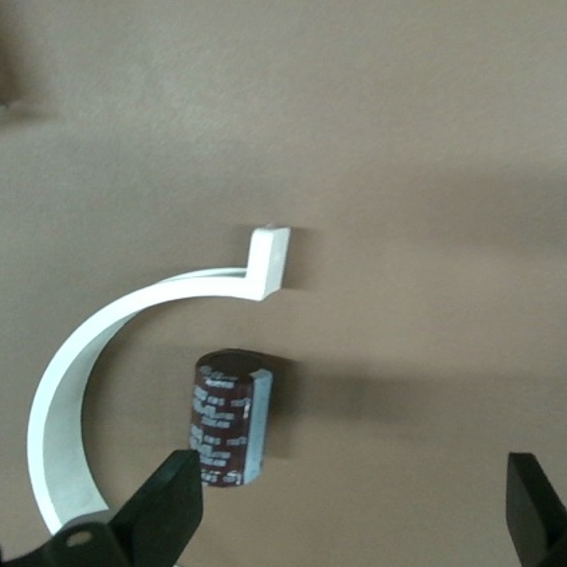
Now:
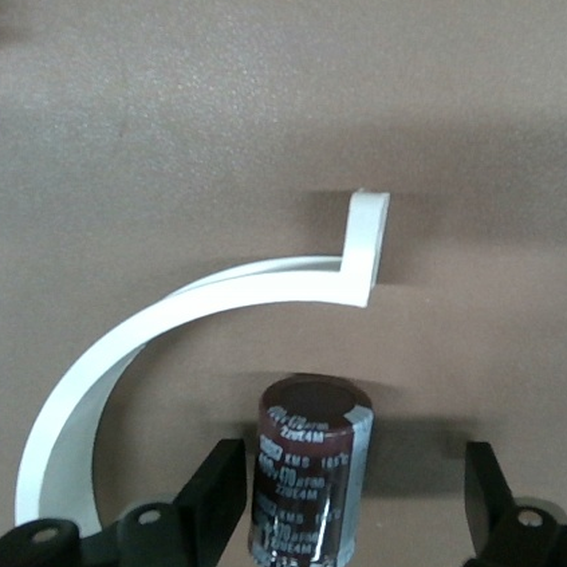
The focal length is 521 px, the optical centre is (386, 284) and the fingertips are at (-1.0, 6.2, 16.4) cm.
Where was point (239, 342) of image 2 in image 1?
[187, 324]
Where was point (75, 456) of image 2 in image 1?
[69, 405]
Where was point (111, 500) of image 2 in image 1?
[94, 440]
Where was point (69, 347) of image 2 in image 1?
[70, 324]
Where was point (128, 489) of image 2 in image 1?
[105, 431]
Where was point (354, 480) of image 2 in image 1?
[256, 418]
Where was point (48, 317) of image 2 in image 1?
[56, 303]
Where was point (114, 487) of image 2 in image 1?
[96, 429]
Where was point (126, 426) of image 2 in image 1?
[108, 382]
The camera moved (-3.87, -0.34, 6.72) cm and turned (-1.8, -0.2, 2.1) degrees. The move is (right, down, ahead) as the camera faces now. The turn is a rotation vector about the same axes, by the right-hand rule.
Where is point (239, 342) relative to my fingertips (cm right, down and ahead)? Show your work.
In image 1: (187, 324)
Lens distortion: small
Without the rotation = (187, 324) rotated by (1.8, 0.2, -2.1) degrees = (191, 315)
Disparity in x = 191 − 239 = -48 px
Pixels from centre = 191 − 386 = -195 px
Depth = (focal length × move right − pixels from centre × move ahead) / disparity = (521 × (-3.87) − (-195) × 6.72) / (-48) = (-2016.27 − (-1310.4)) / (-48) = -705.87 / (-48) = 14.7 cm
Right of the camera = (x − centre x) × depth / focal length = (239 − 386) × 14.7 / 521 = -4.1 cm
Down from the camera = (y − centre y) × depth / focal length = (342 − 284) × 14.7 / 521 = 1.6 cm
From the fingertips = (right, down, depth) − fingertips = (-4.1, 1.6, 14.7) − (-1.0, 6.2, 16.4) = (-3.1, -4.6, -1.7) cm
If I closed now, would that point be between the fingertips? no
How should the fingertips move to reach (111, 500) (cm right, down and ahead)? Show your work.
In image 1: (94, 440)
Lens distortion: small
Without the rotation = (94, 440) rotated by (1.8, 0.2, -2.1) degrees = (105, 432)
Disparity in y = 432 − 500 = -68 px
Pixels from centre = 432 − 284 = 148 px
Depth = (focal length × move down − pixels from centre × move ahead) / disparity = (521 × (-0.34) − 148 × 6.72) / (-68) = (-177.14 − 994.56) / (-68) = -1171.7 / (-68) = 17.2 cm
Right of the camera = (x − centre x) × depth / focal length = (111 − 386) × 17.2 / 521 = -9.1 cm
Down from the camera = (y − centre y) × depth / focal length = (500 − 284) × 17.2 / 521 = 7.1 cm
From the fingertips = (right, down, depth) − fingertips = (-9.1, 7.1, 17.2) − (-1.0, 6.2, 16.4) = (-8.1, 0.9, 0.8) cm
If I closed now, would that point be between the fingertips? no
